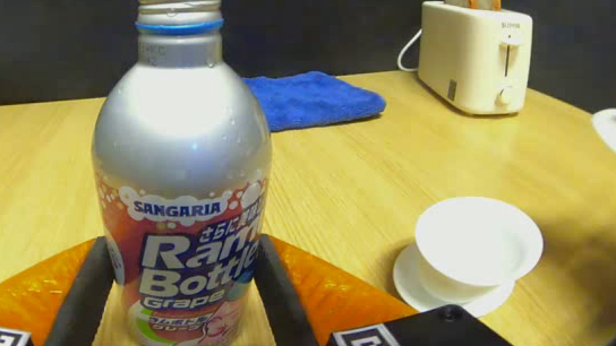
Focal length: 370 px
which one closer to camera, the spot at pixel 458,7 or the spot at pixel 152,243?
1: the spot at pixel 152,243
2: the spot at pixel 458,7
1

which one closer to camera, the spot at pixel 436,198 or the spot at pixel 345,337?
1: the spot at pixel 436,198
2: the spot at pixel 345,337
2

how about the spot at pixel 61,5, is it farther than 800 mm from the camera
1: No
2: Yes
1

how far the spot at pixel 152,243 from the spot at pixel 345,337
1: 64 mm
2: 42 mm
1

